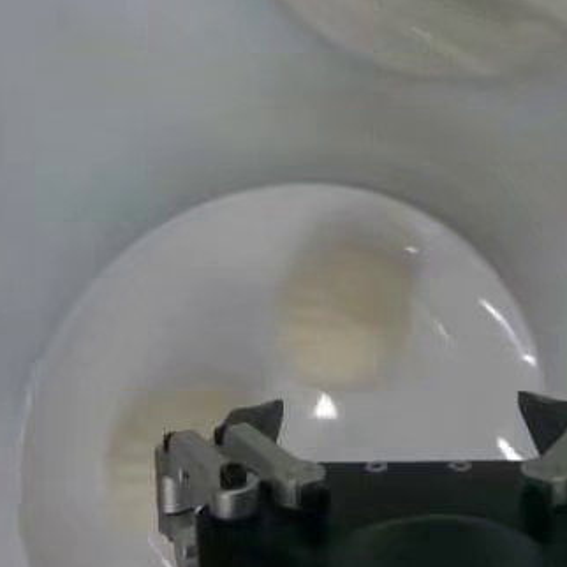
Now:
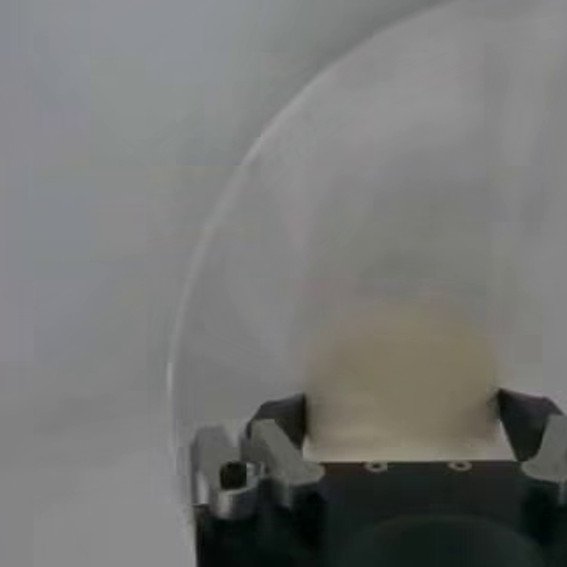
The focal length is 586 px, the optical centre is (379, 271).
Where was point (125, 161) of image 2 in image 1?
[18, 258]
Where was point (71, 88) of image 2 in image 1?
out of view
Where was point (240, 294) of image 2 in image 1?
[89, 364]
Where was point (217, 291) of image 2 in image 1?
[72, 360]
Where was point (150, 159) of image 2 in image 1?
[37, 259]
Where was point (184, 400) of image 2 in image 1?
[34, 436]
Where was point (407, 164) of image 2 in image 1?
[225, 286]
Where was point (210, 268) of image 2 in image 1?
[69, 344]
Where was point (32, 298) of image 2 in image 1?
out of view
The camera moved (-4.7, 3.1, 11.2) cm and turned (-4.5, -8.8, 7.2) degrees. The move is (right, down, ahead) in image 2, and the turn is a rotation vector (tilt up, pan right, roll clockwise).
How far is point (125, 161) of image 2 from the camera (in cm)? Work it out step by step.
Match in image 1: (18, 258)
Lens distortion: small
Corrected for the turn = (18, 258) rotated by (4.5, 8.8, -7.2) degrees = (130, 251)
Disparity in y = 251 - 161 = 90 px
Pixels from centre = 251 - 271 = -20 px
Depth = (focal length · move down - pixels from centre · move ahead) / disparity = (586 · 3.1 - (-20) · 11.2) / 90 = (1816.6 - (-224)) / 90 = 2040.6 / 90 = 22.7 cm
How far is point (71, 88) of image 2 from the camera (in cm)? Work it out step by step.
Match in image 1: out of view, so can't triangulate
Depth by eye ≈ 22.0 cm
